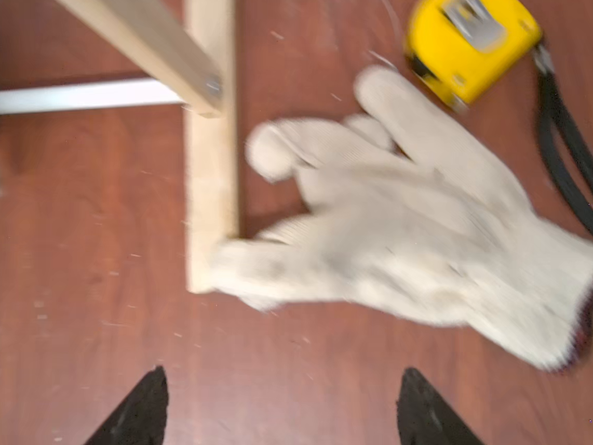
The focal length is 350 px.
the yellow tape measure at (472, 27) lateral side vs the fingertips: Right
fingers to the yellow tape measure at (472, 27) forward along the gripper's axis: 14.1 cm
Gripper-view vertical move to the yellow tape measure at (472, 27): Up
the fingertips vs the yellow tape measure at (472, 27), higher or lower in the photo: Lower
